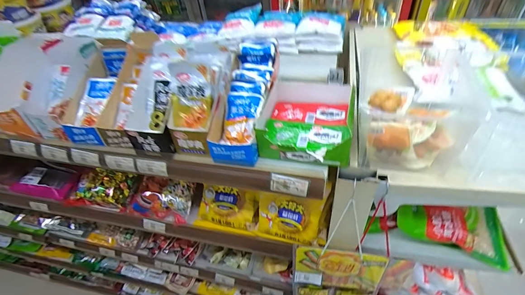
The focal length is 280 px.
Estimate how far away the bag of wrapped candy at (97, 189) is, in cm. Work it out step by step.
Edge pixels: (65, 202), (137, 175)
True size ≈ 19.3 cm
Apparent size = √((137 − 65)² + (202 − 175)²) = 77 px
Distance = focal length × true size ÷ apparent size = 280 × 19.3 ÷ 77 = 70.2 cm
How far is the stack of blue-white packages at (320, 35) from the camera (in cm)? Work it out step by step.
Edge pixels: (295, 32), (344, 32)
True size ≈ 13.2 cm
Apparent size = 344 − 295 = 49 px
Distance = focal length × true size ÷ apparent size = 280 × 13.2 ÷ 49 = 75.4 cm
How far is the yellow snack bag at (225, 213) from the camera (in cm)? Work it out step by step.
Edge pixels: (199, 205), (257, 215)
True size ≈ 13.5 cm
Apparent size = √((257 − 199)² + (215 − 205)²) = 59 px
Distance = focal length × true size ÷ apparent size = 280 × 13.5 ÷ 59 = 64.1 cm
